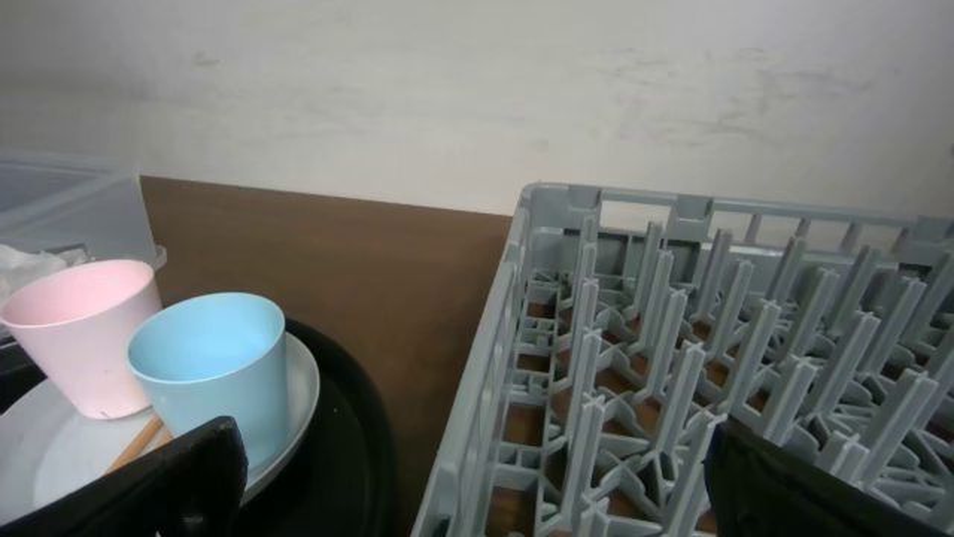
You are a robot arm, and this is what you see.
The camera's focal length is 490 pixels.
(1) Reading the photo left to right like a line of English text, do you come to the blue cup at x=206, y=348 after or before the photo's centre?
Solution: before
(2) With 12 o'clock as straight ahead, which is closer to the direction of the pink cup at x=78, y=328 for a viewer at the camera looking where it looks: 3 o'clock or 9 o'clock?
Solution: 9 o'clock
